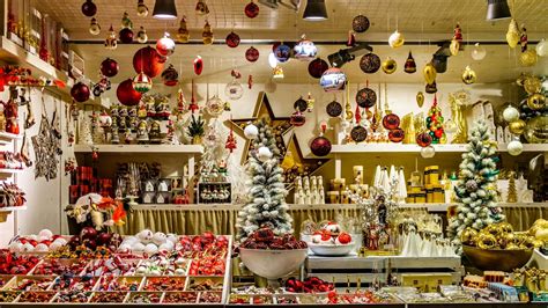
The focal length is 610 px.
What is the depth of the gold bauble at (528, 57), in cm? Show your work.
Edge pixels: (519, 57), (537, 57)
Real size ≈ 15.4 cm
Apparent size = 537 - 519 = 18 px
Depth = focal length * real size / apparent size = 610 * 15.4 / 18 = 521.9 cm
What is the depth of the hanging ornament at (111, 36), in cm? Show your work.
Edge pixels: (111, 25), (111, 49)
Real size ≈ 19.3 cm
Apparent size = 49 - 25 = 24 px
Depth = focal length * real size / apparent size = 610 * 19.3 / 24 = 490.5 cm
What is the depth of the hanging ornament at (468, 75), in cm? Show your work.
Edge pixels: (468, 65), (468, 84)
Real size ≈ 17.6 cm
Apparent size = 84 - 65 = 19 px
Depth = focal length * real size / apparent size = 610 * 17.6 / 19 = 565.1 cm
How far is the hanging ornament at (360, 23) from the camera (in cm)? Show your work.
Edge pixels: (351, 24), (370, 24)
Real size ≈ 15.7 cm
Apparent size = 370 - 351 = 19 px
Depth = focal length * real size / apparent size = 610 * 15.7 / 19 = 504.1 cm
